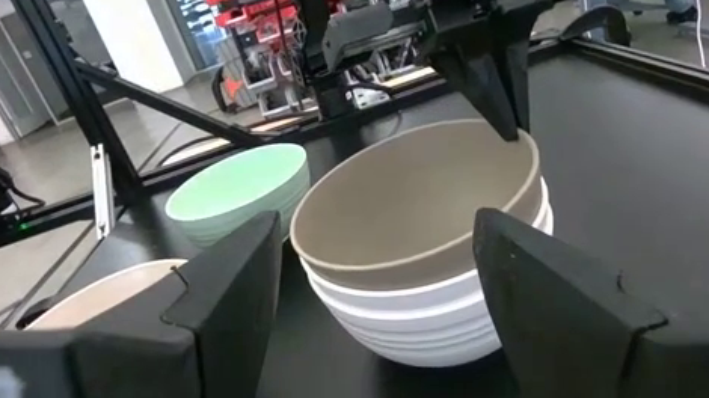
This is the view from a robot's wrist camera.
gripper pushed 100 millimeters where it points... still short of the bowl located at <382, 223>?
Yep
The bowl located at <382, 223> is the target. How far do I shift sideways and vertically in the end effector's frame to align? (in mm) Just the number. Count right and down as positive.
(25, 112)
